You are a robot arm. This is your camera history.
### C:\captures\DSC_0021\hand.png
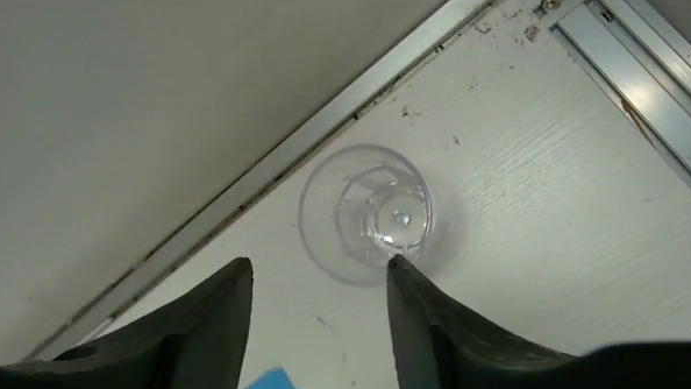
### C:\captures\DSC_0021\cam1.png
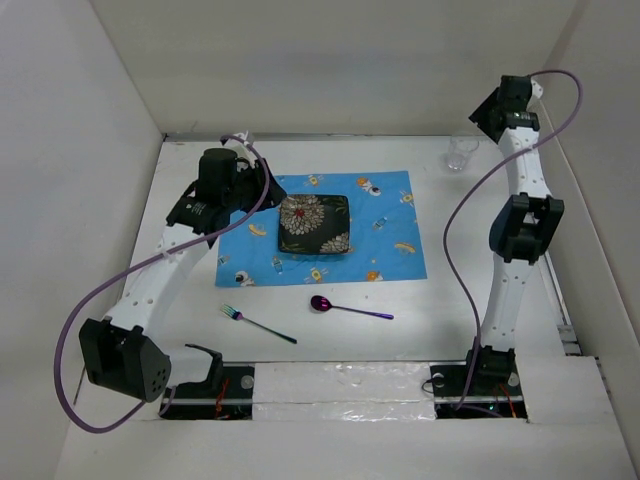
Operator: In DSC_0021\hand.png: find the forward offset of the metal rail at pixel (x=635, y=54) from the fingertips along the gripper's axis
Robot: 18.7 centimeters
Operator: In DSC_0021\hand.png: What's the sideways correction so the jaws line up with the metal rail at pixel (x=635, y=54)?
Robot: right by 20.4 centimeters
